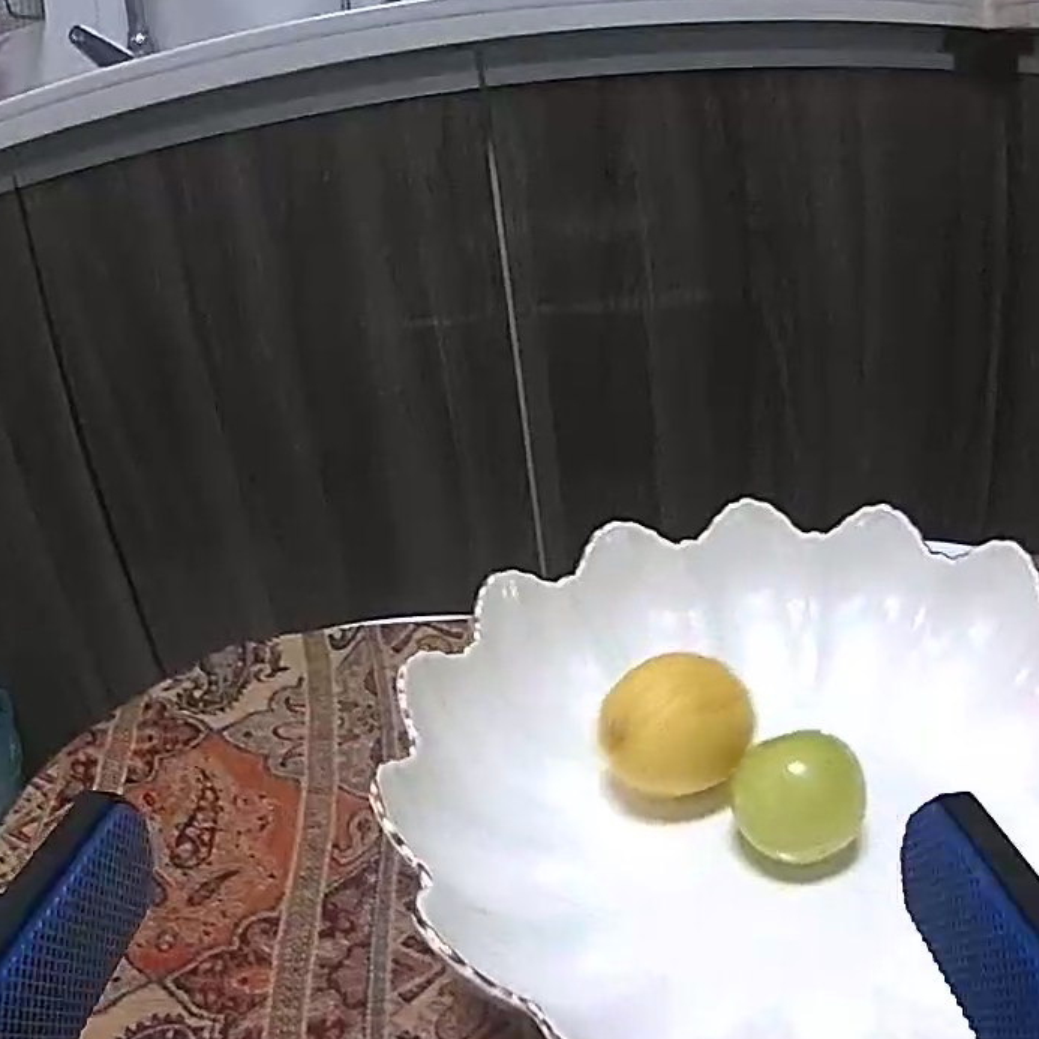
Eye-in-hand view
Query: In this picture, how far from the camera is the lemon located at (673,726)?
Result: Around 32.5 centimeters.
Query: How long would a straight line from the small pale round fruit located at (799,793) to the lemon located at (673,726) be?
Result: Around 5.4 centimeters.
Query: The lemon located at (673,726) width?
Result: Around 5.8 centimeters.
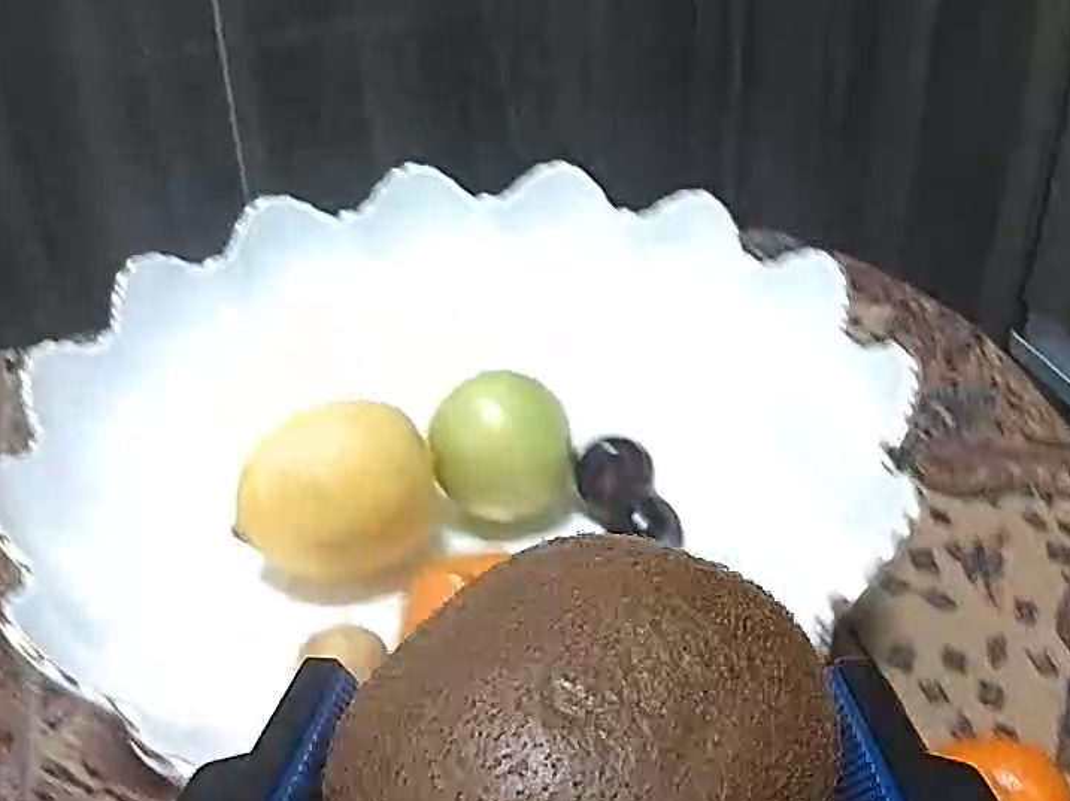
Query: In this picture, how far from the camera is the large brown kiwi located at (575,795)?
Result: Around 8.6 centimeters.
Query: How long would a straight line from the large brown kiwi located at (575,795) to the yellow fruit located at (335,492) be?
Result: Around 17.8 centimeters.
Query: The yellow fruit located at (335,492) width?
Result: Around 5.9 centimeters.
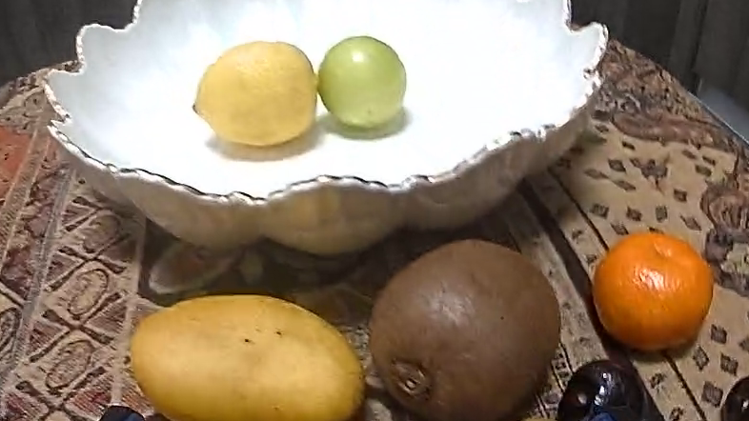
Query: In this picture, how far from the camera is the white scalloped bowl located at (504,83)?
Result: Around 31.8 centimeters.
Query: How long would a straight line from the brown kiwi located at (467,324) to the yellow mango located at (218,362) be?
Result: Around 7.4 centimeters.
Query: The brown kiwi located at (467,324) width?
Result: Around 5.5 centimeters.
